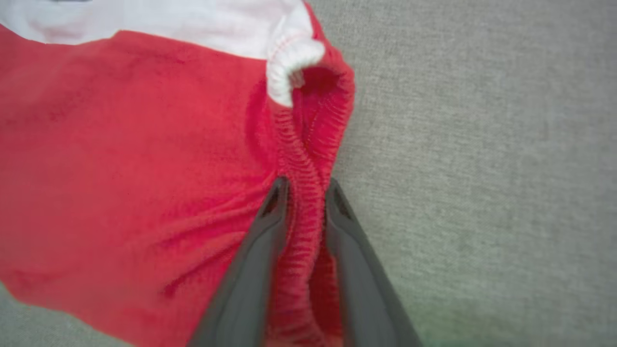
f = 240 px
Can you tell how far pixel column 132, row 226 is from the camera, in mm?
Estimated at 103 mm.
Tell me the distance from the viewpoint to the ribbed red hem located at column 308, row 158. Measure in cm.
9.2 cm.
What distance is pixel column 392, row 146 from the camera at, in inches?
Somewhere near 4.0 in.
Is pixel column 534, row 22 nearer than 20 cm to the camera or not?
yes
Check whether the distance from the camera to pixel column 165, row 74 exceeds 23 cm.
no
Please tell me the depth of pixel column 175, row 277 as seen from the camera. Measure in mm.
It's 96 mm away.
